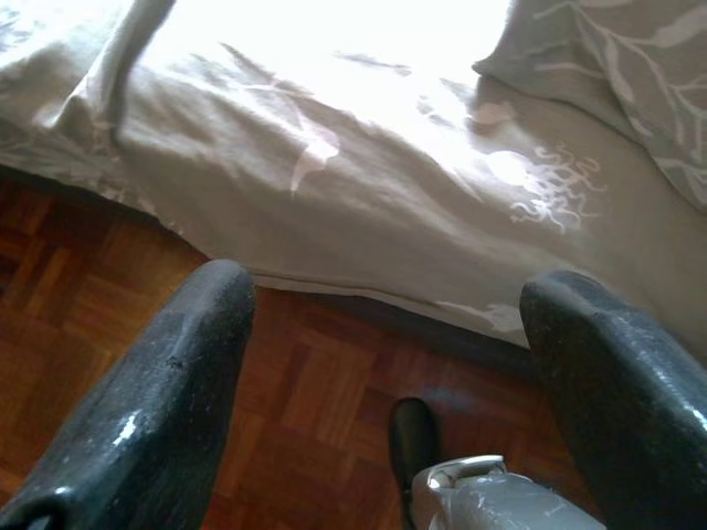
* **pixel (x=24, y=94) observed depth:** 32.0 centimeters
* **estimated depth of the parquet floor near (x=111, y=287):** 73.7 centimeters
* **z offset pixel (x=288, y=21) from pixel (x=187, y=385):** 23.8 centimeters
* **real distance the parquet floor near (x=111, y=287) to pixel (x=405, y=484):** 56.5 centimeters
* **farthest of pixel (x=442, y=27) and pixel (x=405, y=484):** pixel (x=405, y=484)
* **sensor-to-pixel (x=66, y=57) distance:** 30.9 centimeters
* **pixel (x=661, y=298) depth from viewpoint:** 26.5 centimeters
